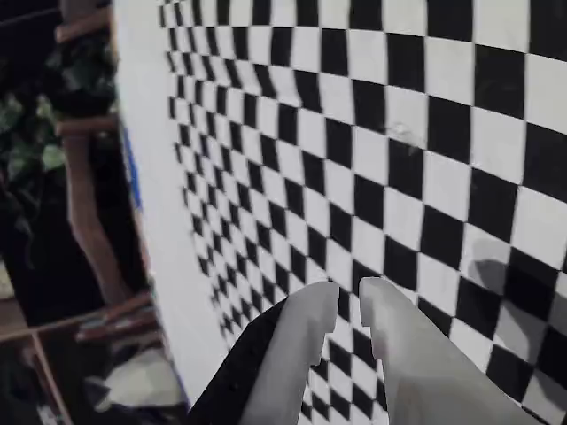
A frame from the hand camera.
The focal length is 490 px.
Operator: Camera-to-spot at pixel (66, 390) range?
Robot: 124.7 cm.
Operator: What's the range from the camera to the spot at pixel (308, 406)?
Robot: 31.4 cm.
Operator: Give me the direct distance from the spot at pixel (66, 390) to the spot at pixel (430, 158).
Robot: 149.6 cm.
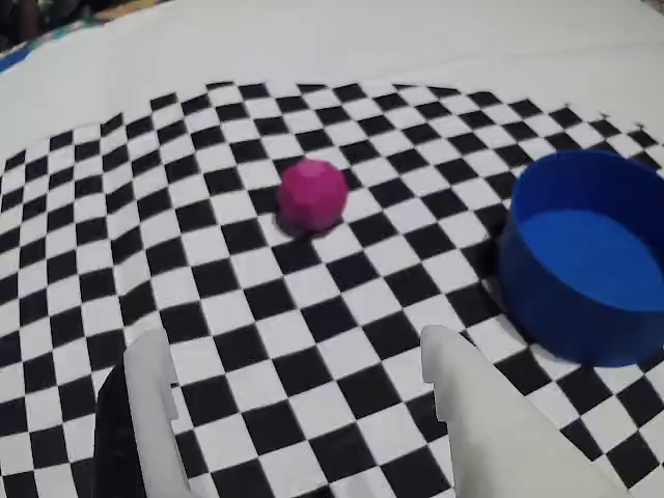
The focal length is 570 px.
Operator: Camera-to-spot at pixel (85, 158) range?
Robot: 31.9 cm.
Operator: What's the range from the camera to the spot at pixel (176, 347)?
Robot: 22.6 cm.
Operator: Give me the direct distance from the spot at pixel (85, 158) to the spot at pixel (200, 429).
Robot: 21.0 cm.
